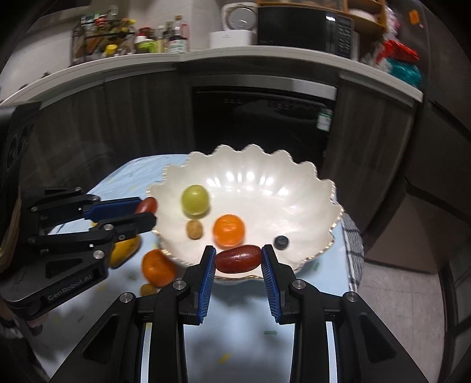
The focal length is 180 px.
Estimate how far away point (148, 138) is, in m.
0.604
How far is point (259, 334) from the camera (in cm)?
15.9
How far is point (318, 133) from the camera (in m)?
0.599
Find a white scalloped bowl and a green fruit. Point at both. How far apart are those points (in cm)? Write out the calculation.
White scalloped bowl: pixel (278, 196), depth ≈ 33.2 cm
Green fruit: pixel (195, 197), depth ≈ 27.0 cm
Difference across the image ≈ 14.1 cm
Depth difference = 33.2 - 27.0 = 6.2 cm
Straight-line distance = √(difference across the image² + depth difference²) = √(14.1² + 6.2²) = 15.4 cm
